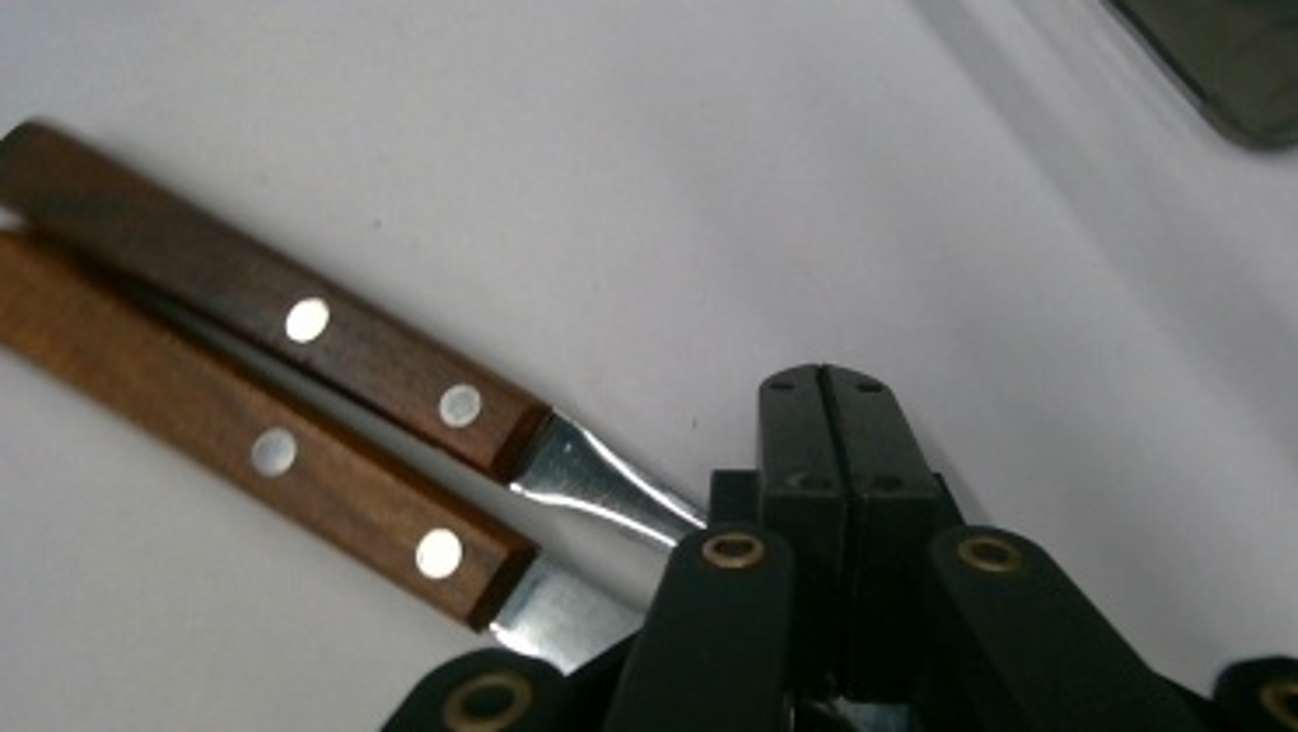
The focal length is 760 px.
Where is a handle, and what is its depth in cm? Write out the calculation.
Location: (292, 457)
Opposite edges: (220, 473), (272, 389)
Size in the image = sqrt((272 - 220)^2 + (473 - 389)^2) = 99 px
Physical size ≈ 1.3 cm
Distance from the camera = focal length * physical size / size in the image = 760 * 1.3 / 99 = 10.0 cm
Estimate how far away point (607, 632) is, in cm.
10.3
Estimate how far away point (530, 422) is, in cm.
10.3
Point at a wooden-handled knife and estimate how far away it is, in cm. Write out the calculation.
Location: (117, 246)
Opposite edges: (255, 493), (366, 307)
Size in the image = sqrt((366 - 255)^2 + (493 - 307)^2) = 217 px
Physical size ≈ 2.9 cm
Distance from the camera = focal length * physical size / size in the image = 760 * 2.9 / 217 = 10.2 cm
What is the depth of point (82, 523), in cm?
10.8
